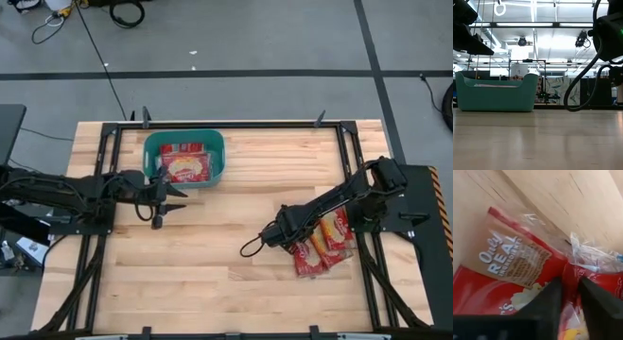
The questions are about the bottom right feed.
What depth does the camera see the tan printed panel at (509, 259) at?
About 8.8cm.
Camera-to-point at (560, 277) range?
About 10.0cm.
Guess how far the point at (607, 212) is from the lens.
About 10.0cm.
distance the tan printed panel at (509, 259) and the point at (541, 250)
About 1.9cm.
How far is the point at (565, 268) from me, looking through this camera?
About 9.8cm.
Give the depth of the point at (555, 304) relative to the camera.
About 7.9cm.
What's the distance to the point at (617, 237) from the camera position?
About 11.2cm.
